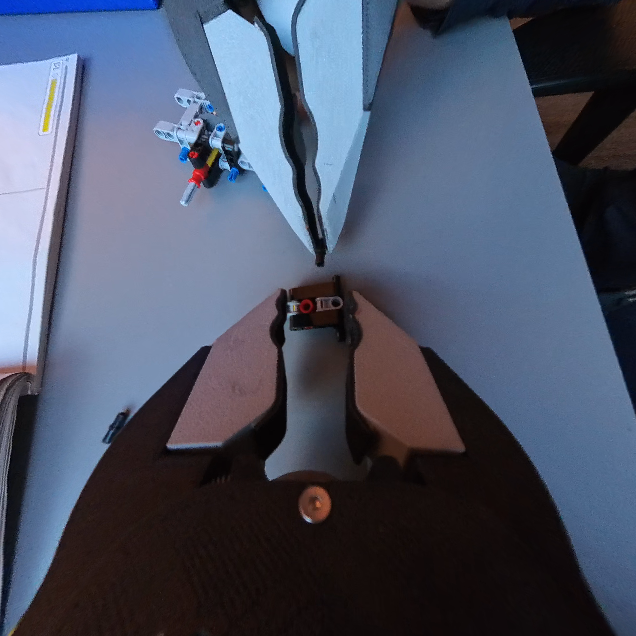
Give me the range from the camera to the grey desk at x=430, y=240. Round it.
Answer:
Around 17 cm.
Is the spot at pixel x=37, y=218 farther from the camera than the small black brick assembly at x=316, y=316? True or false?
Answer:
true
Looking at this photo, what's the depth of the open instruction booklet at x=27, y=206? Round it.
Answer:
I'd estimate 18 cm.
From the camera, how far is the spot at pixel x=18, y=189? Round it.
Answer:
Maybe 19 cm.
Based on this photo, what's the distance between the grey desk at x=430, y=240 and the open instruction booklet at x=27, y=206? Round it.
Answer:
27 cm
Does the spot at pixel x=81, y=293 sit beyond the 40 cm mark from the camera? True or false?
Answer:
false
